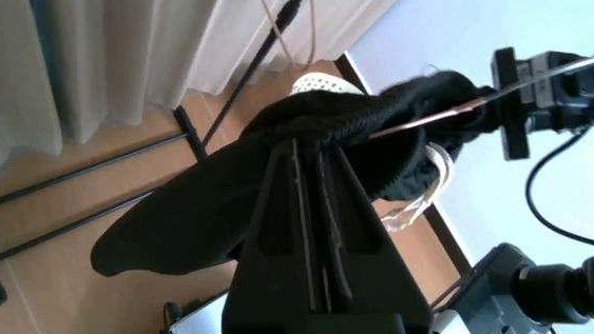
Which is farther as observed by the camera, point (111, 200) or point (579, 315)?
point (111, 200)

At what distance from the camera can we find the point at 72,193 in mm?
1127

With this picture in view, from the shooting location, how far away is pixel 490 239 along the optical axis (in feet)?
5.325

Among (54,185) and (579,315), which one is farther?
(54,185)

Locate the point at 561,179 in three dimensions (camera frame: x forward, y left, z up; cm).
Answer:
(132.4, -98.8, -4.7)

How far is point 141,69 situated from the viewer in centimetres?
98.9

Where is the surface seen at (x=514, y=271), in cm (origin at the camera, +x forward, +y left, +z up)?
(59.6, -36.7, -17.7)

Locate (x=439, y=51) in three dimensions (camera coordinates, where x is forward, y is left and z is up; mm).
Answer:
(1512, -614, 502)

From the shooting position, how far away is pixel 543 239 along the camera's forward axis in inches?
57.11

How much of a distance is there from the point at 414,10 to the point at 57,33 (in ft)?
4.539

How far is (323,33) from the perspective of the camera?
1510 mm

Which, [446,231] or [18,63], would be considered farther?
[446,231]

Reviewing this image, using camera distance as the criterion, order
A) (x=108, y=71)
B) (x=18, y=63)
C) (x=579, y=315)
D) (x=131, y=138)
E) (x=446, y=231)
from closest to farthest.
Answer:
(x=579, y=315)
(x=18, y=63)
(x=108, y=71)
(x=131, y=138)
(x=446, y=231)

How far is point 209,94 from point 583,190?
1.505m

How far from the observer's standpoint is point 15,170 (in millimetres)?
1074

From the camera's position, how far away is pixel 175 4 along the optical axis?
87.1cm

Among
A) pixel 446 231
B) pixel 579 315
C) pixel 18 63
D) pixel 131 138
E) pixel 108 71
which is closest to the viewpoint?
pixel 579 315

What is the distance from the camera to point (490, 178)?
4.989ft

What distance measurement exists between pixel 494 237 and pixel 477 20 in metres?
0.946

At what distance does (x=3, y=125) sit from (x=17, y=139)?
0.341 ft

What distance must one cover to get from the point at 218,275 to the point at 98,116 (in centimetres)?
70.3

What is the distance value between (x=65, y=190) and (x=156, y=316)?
1.726 ft

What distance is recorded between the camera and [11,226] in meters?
1.013
